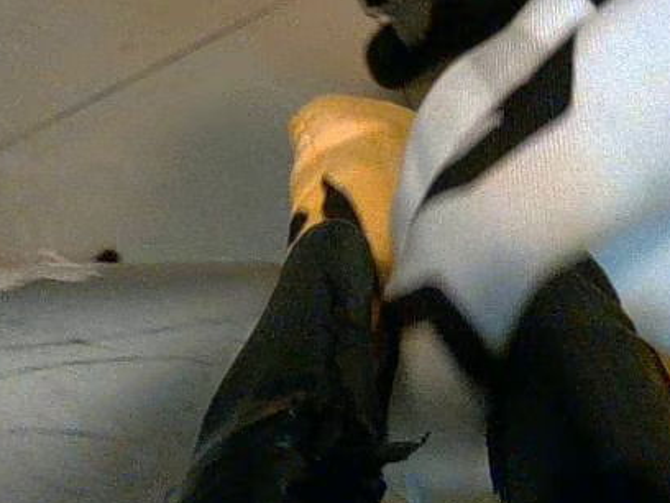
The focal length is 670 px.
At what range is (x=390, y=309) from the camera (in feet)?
0.255

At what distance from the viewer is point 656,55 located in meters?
0.068

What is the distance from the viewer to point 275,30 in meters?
0.702

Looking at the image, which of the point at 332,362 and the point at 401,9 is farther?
the point at 401,9

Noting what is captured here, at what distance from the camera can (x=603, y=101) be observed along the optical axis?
0.067 metres

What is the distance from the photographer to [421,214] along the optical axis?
0.075 meters

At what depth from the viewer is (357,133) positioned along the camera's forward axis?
5.00 inches

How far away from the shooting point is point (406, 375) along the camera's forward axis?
7.6cm

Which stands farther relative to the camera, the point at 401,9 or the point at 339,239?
the point at 401,9

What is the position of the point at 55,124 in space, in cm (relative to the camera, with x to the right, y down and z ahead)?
(-34.0, -15.6, 82.4)

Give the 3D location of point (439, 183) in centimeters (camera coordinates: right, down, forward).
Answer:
(1.2, -0.8, 7.3)

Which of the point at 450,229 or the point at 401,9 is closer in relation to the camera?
the point at 450,229

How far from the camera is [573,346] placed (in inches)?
2.50

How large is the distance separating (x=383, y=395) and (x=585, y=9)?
5.0cm

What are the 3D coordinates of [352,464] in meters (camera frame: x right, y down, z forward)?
(0.002, 0.020, 0.064)

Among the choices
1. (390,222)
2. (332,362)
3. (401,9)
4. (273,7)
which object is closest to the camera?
(332,362)

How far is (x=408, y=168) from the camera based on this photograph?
82 millimetres

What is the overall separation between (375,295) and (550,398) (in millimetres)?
24

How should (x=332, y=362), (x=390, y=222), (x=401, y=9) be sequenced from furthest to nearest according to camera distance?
(x=401, y=9), (x=390, y=222), (x=332, y=362)

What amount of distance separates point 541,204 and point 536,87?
1.3 cm

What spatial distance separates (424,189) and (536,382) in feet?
0.081
